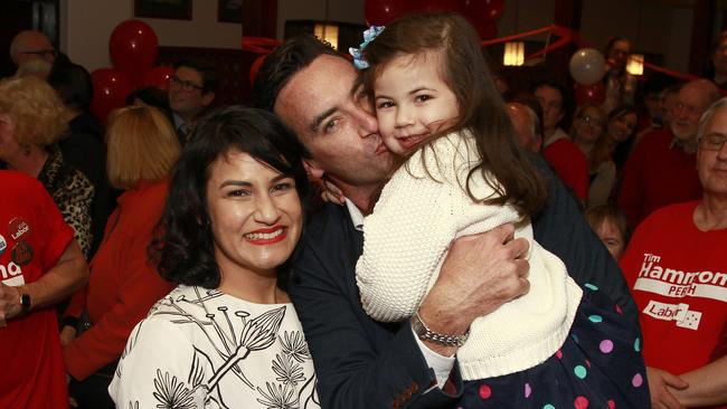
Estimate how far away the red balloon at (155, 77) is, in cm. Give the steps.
Edges: (137, 81), (169, 80)
Physical size ≈ 26.5 cm
Apparent size = sqrt((169 - 137)^2 + (81 - 80)^2) = 32 px
Focal length ≈ 860 px
Distance from the camera = focal length * physical size / apparent size = 860 * 26.5 / 32 = 712.2 cm
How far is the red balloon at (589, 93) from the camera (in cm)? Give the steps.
Edges: (573, 93), (604, 93)
Physical size ≈ 34.2 cm
Apparent size = 604 - 573 = 31 px
Distance from the camera = focal length * physical size / apparent size = 860 * 34.2 / 31 = 948.8 cm
